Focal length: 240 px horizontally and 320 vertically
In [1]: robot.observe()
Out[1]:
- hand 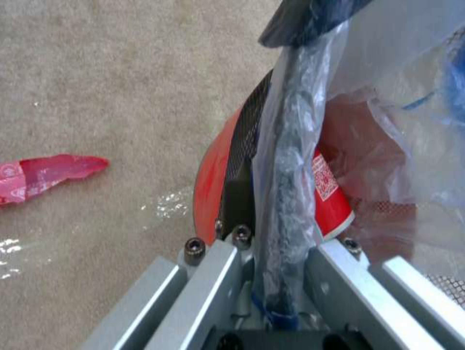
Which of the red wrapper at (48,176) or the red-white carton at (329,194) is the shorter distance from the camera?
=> the red-white carton
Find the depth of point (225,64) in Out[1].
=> 58.3 centimeters
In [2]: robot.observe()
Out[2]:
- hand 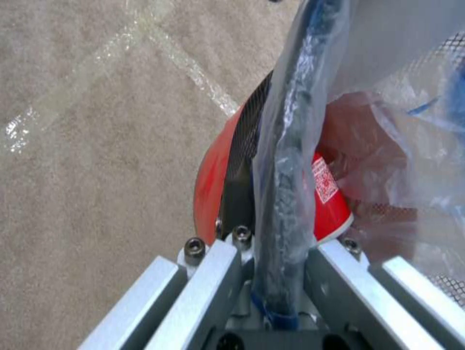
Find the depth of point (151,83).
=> 51.3 centimeters
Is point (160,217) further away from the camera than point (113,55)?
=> no
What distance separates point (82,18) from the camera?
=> 50.1 centimeters
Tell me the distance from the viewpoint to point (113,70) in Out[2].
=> 49.1 centimeters
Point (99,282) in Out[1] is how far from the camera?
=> 35.5 centimeters
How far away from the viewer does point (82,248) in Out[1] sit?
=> 36.0 centimeters
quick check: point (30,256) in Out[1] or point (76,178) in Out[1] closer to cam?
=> point (30,256) in Out[1]
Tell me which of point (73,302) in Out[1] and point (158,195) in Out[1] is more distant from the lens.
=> point (158,195) in Out[1]
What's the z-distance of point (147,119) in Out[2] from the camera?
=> 48.4 centimeters
